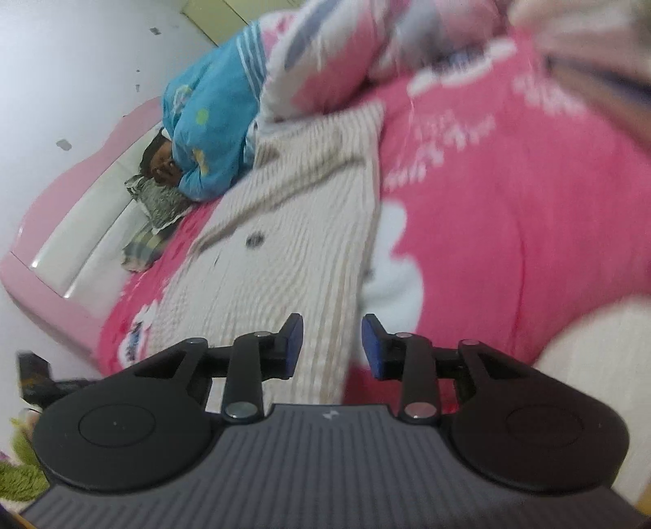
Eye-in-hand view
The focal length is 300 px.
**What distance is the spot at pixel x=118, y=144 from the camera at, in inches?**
46.6 in

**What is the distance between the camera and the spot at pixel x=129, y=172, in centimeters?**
117.8 cm

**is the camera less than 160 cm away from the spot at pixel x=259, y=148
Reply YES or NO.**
YES

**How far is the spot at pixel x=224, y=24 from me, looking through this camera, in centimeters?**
165.8 cm

